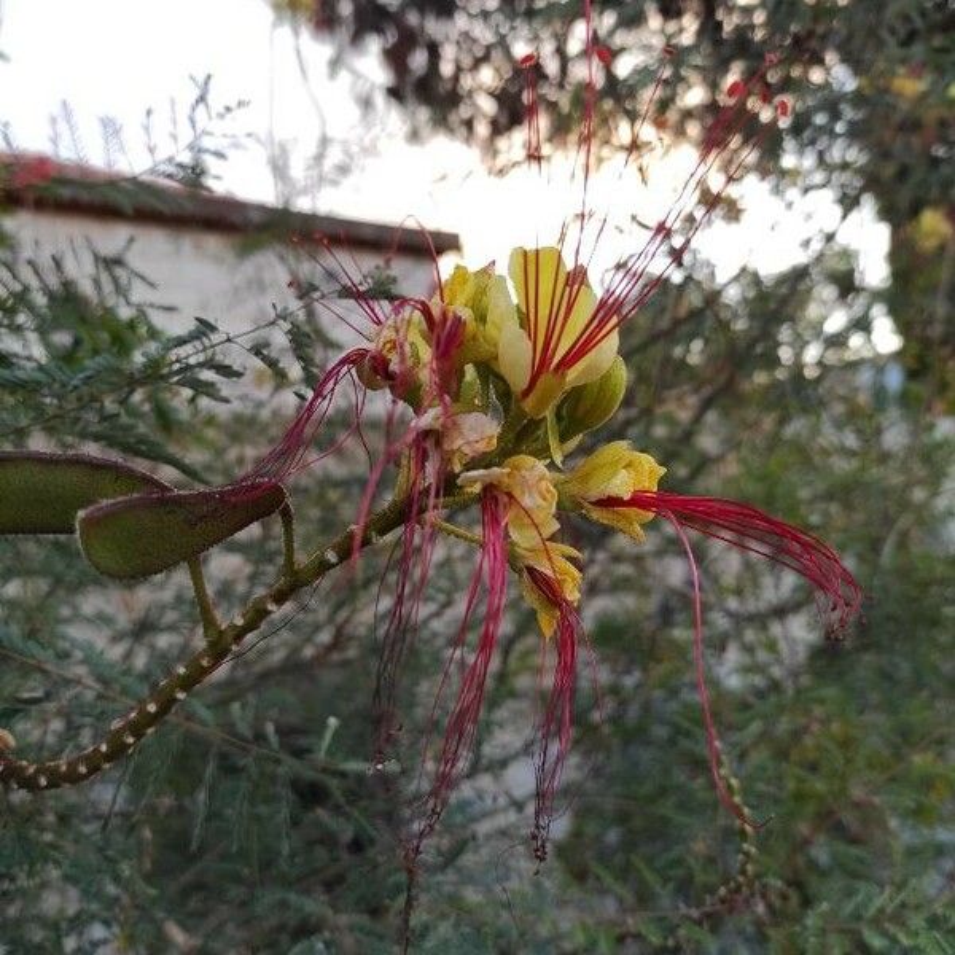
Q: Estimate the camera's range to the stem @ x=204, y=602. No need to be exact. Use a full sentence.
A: Measured from the camera, the stem @ x=204, y=602 is 49 cm away.
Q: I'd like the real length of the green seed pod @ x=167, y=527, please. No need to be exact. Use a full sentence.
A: In the real world, the longest dimension of the green seed pod @ x=167, y=527 is about 5 cm.
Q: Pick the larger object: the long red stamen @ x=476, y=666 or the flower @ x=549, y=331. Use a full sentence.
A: The bigger of the two, the long red stamen @ x=476, y=666 or the flower @ x=549, y=331, is the long red stamen.
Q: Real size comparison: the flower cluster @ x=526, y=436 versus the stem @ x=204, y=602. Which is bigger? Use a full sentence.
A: By real-world size, the winner out of the flower cluster @ x=526, y=436 and the stem @ x=204, y=602 is the flower cluster.
